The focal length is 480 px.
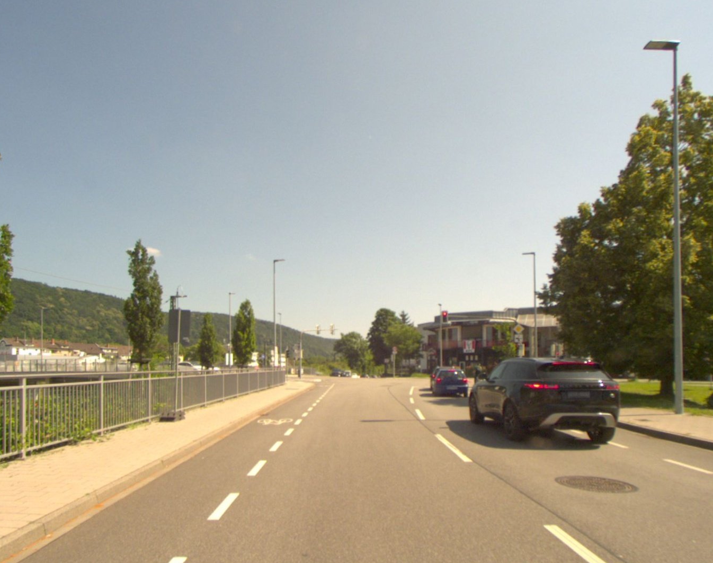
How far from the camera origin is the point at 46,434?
740 cm

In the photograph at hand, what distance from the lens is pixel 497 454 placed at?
8.75m

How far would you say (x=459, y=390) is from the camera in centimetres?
2230

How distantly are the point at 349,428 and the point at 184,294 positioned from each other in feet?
109

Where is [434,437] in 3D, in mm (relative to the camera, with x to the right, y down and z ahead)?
(1727, 3532, 10611)

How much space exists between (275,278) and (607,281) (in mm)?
21761

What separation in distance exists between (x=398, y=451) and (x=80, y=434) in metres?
6.09

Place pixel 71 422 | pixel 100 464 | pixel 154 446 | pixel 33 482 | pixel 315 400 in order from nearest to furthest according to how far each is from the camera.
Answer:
pixel 33 482, pixel 100 464, pixel 71 422, pixel 154 446, pixel 315 400

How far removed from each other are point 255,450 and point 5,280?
549cm

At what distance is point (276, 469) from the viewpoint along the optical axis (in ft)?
24.2

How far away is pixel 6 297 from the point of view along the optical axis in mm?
8371

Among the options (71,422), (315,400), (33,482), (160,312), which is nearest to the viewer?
(33,482)

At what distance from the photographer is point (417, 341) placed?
2836 inches

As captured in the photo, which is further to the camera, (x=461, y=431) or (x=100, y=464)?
(x=461, y=431)

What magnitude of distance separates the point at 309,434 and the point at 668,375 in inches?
586

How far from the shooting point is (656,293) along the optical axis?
56.0ft

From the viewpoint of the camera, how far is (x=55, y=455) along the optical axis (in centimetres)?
775

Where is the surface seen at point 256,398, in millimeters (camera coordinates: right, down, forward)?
(-4759, 5455, 21837)

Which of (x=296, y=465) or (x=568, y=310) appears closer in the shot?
(x=296, y=465)

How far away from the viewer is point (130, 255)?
15.2 m

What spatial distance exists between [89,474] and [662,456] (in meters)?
9.89

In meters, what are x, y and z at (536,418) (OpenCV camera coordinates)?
(3.15, 2.43, 8.47)

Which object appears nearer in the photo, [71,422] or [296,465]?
[296,465]
